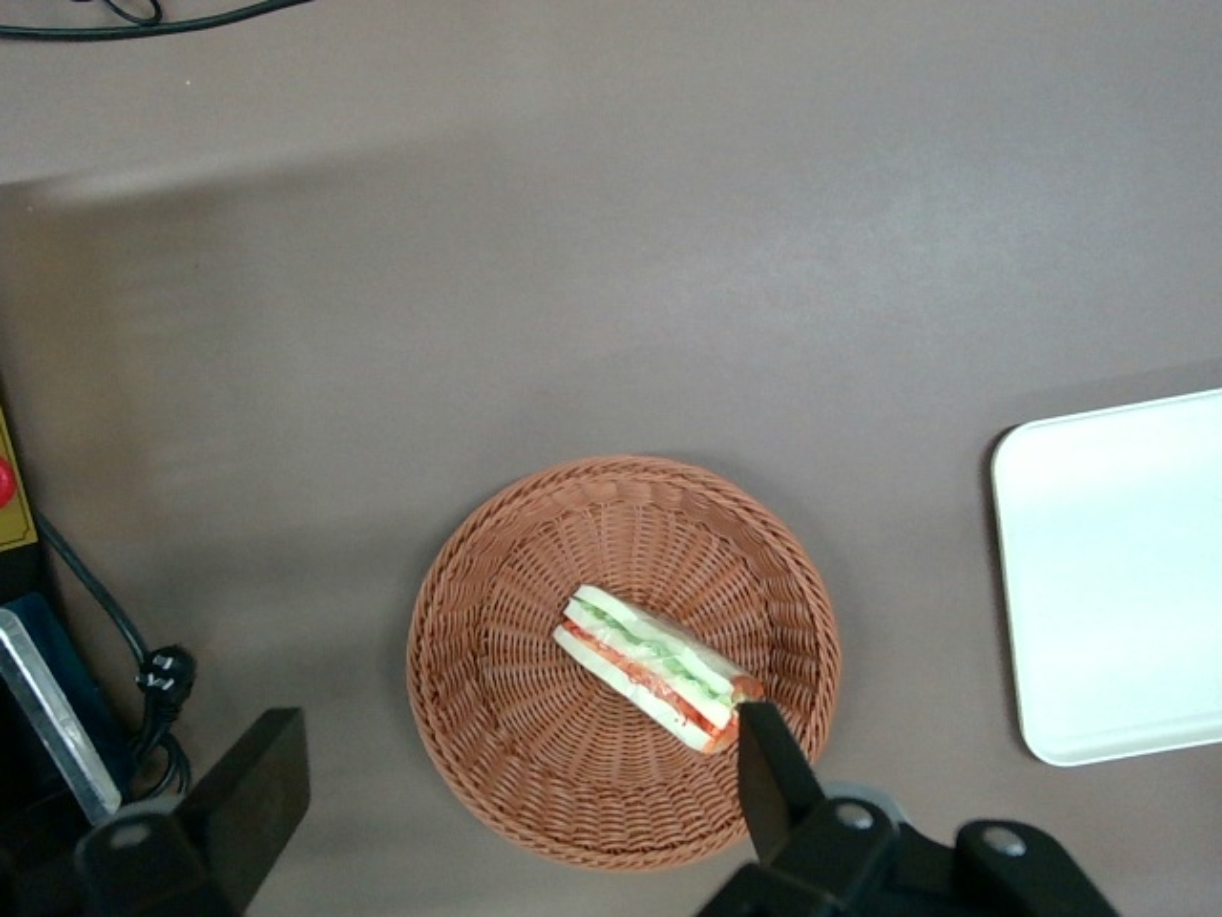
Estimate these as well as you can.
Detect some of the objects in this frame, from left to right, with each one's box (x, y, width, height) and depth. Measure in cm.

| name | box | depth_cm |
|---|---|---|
| yellow emergency stop box | [0, 409, 36, 143] | 51.1 |
| brown wicker basket | [409, 457, 431, 412] | 55.2 |
| sandwich | [554, 585, 210, 168] | 44.4 |
| white tray | [993, 390, 229, 376] | 54.0 |

